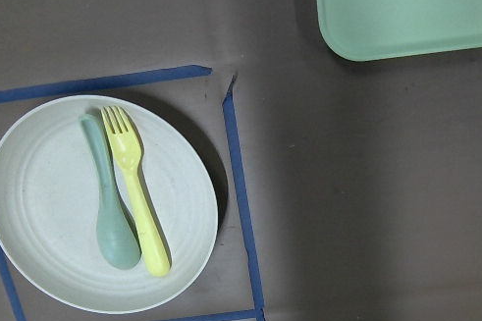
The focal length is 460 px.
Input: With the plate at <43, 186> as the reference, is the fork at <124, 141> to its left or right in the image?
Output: right
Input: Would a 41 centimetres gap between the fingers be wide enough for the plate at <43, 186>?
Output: Yes
